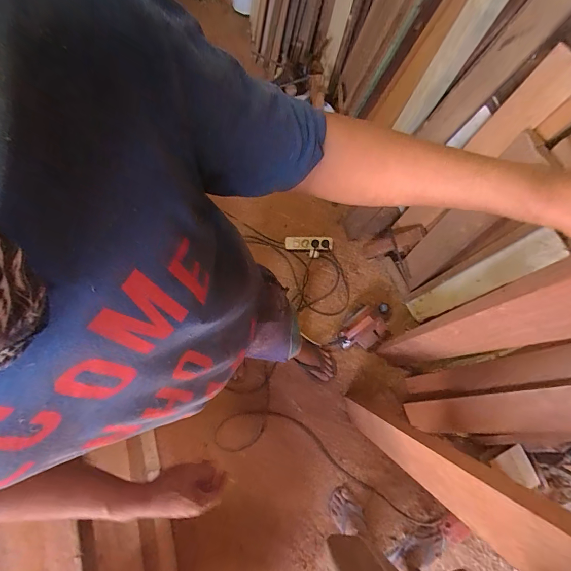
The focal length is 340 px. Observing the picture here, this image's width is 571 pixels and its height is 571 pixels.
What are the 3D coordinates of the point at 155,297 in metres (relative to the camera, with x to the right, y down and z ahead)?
(-0.099, 0.009, 0.258)

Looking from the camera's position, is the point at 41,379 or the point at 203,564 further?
the point at 203,564

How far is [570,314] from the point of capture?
0.44 m

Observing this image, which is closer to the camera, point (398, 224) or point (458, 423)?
point (458, 423)

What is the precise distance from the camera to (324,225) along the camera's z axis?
1.58 meters

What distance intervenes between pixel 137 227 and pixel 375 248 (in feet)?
4.45

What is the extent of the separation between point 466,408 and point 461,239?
1.819 ft

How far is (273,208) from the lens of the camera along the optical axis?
5.272ft

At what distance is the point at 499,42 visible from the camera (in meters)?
0.83

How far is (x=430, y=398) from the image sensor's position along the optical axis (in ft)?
4.04

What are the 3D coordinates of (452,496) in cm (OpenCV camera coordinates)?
(28.8, 36.4, 58.5)

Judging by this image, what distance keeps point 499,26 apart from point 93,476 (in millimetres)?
1245

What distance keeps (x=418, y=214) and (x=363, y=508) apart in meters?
1.11

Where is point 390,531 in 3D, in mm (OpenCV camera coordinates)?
(370, 868, 1197)

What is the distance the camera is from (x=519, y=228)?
0.92 metres

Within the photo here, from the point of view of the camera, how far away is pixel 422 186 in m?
0.34

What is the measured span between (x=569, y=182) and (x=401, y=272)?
1185 mm

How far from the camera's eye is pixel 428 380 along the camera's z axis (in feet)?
4.21

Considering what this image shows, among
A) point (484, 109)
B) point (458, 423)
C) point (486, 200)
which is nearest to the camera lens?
point (486, 200)

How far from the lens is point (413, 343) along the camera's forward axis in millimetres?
954

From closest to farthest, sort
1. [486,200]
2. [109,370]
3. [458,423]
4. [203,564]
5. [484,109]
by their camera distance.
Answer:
[109,370] → [486,200] → [484,109] → [458,423] → [203,564]

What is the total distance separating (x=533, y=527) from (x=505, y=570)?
1093 mm

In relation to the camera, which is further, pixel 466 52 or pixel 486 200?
pixel 466 52
